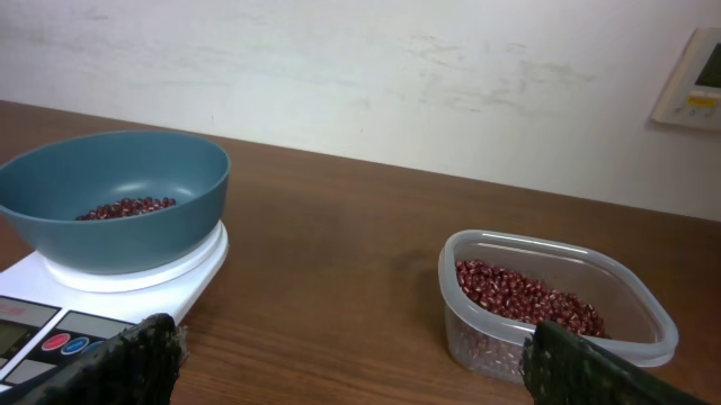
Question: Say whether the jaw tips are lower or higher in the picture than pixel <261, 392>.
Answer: Higher.

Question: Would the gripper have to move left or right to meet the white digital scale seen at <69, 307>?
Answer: Left.

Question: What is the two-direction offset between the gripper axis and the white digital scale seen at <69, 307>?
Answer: Left: 21.7 cm, down: 11.4 cm.

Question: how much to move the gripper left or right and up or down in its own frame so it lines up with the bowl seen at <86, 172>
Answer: Left: 26.0 cm, down: 4.6 cm.

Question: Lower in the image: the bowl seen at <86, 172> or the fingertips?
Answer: The fingertips.

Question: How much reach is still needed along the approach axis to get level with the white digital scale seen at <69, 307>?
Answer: 14.0 cm.

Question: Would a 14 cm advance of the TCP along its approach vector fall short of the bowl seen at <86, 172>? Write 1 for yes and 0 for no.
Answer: 1

